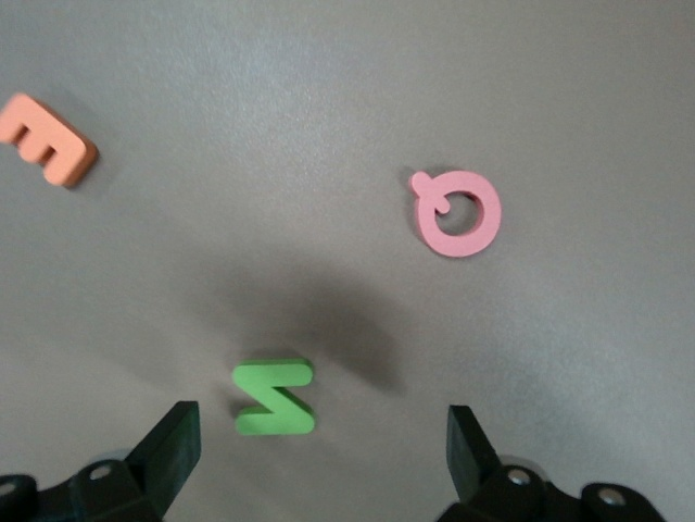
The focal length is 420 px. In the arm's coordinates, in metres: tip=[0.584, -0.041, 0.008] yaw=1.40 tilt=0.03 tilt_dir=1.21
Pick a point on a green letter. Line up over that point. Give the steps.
Green letter: pixel (275, 396)
Spot straight below the gripper: (325, 409)
Offset right in the picture ≈ -0.020 m
Offset up in the picture ≈ 0.010 m
Picture right, in the arm's axes = (cos(yaw), sin(yaw)) = (cos(1.40), sin(1.40)) = (0.170, 0.985)
Picture up, in the arm's axes = (-sin(yaw), cos(yaw)) = (-0.985, 0.170)
Move = offset right × picture right + offset up × picture up = -0.020 × (0.170, 0.985) + 0.010 × (-0.985, 0.170) = (-0.013, -0.018) m
New position = tip + move = (0.584, -0.041) + (-0.013, -0.018) = (0.571, -0.059) m
Distance to move = √((-0.013)² + (-0.018)²) = 0.022 m
Lined up to begin with (within 0.02 m)? 0.022 ≥ 0.02, so no
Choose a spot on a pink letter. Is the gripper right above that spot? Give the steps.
Pink letter: pixel (455, 212)
Spot straight below the gripper: (325, 409)
Offset right in the picture ≈ 0.055 m
Offset up in the picture ≈ 0.082 m
Picture right, in the arm's axes = (cos(yaw), sin(yaw)) = (cos(1.40), sin(1.40)) = (0.170, 0.985)
Picture up, in the arm's axes = (-sin(yaw), cos(yaw)) = (-0.985, 0.170)
Move = offset right × picture right + offset up × picture up = 0.055 × (0.170, 0.985) + 0.082 × (-0.985, 0.170) = (-0.071, 0.068) m
New position = tip + move = (0.584, -0.041) + (-0.071, 0.068) = (0.513, 0.027) m
Distance to move = √((-0.071)² + 0.068²) = 0.098 m
Lined up (within 0.02 m)? 0.098 ≥ 0.02, so no
